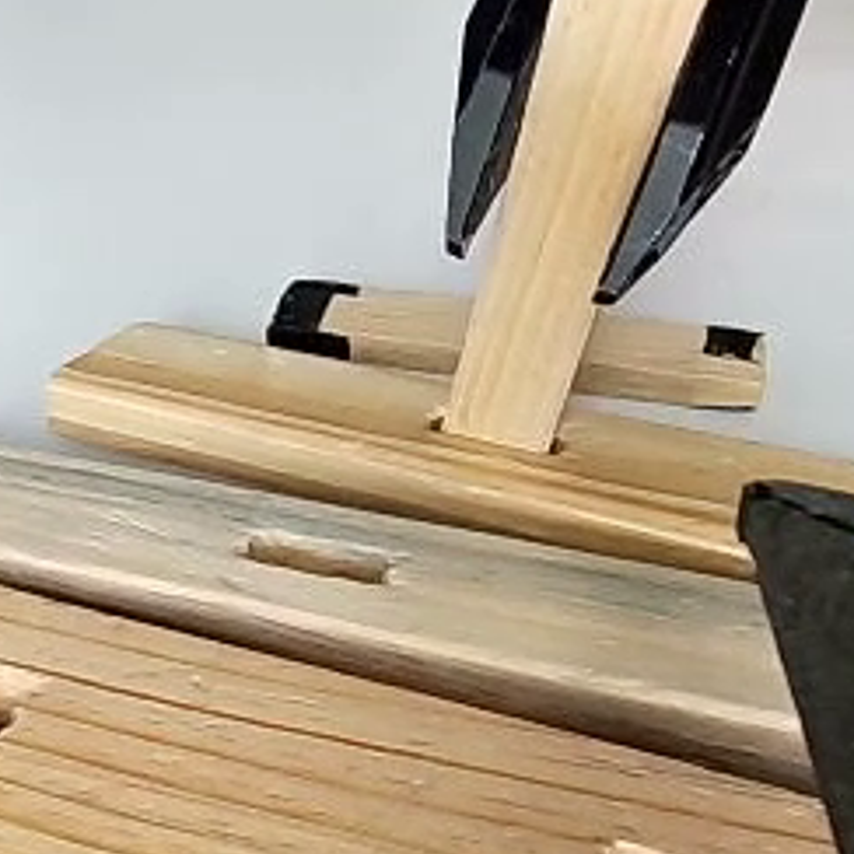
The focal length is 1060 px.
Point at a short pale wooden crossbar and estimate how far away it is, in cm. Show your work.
Pixel: (565, 166)
Opposite edges: (526, 110), (649, 152)
Span in pixels = √((649 − 526)² + (152 − 110)²) = 130 px
Real span ≈ 2.4 cm
Distance from the camera = focal length × real span ÷ span in pixels = 1060 × 2.4 ÷ 130 = 19.6 cm
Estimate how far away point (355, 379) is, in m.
0.25
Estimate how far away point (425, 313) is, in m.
0.28
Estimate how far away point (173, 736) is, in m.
0.18
